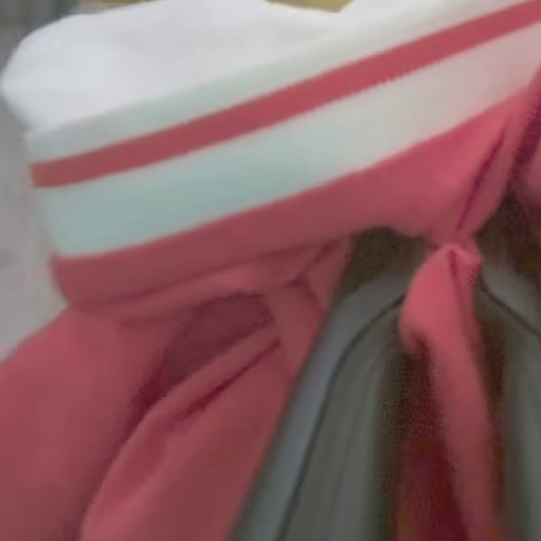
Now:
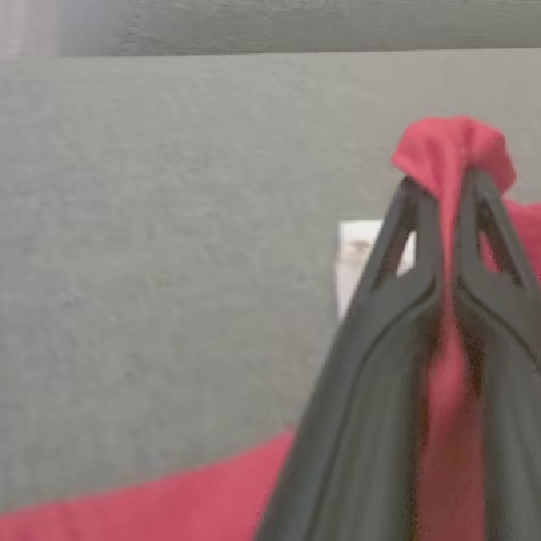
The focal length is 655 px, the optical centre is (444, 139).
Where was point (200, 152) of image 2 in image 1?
out of view
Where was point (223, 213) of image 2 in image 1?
out of view
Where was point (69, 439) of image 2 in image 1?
out of view
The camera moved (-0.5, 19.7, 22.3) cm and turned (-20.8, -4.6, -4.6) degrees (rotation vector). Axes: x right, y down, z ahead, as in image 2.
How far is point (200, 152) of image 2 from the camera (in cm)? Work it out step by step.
Same point in image 1: out of view, so can't triangulate
Depth by eye ≈ 25.2 cm
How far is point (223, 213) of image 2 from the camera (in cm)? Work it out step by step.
Same point in image 1: out of view, so can't triangulate
Depth by eye ≈ 22.8 cm
